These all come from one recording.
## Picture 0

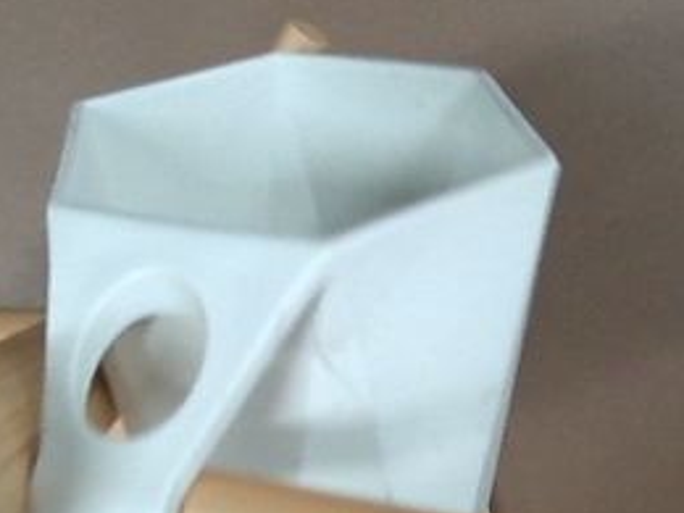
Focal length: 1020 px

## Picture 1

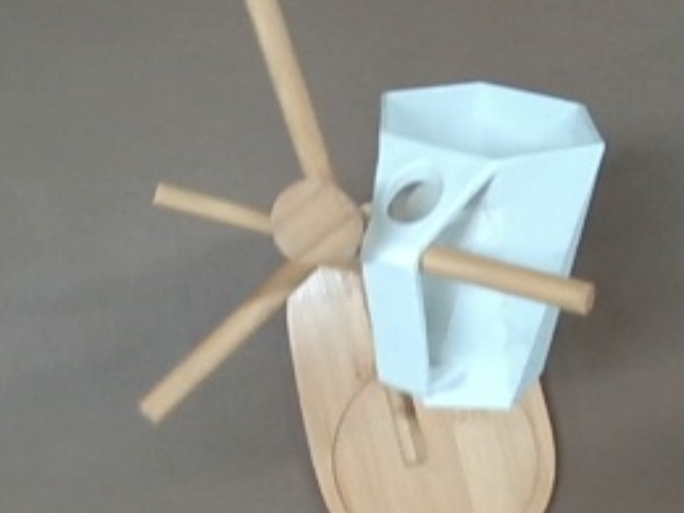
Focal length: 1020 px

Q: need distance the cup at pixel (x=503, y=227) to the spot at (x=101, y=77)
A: Approx. 35.0 centimeters.
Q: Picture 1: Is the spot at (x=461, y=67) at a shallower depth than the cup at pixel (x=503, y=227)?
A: No.
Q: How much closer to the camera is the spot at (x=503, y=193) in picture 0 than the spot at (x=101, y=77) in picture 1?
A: 47.4 centimeters.
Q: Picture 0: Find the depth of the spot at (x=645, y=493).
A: Approx. 40.0 centimeters.
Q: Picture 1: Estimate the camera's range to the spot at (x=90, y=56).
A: Approx. 61.4 centimeters.
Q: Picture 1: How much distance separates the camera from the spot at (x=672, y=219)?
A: Approx. 57.0 centimeters.
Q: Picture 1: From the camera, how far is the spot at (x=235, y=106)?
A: Approx. 60.3 centimeters.
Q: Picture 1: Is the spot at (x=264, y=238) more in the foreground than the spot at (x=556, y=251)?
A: No.
